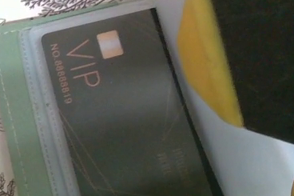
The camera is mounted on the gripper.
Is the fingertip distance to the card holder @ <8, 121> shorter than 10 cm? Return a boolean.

True

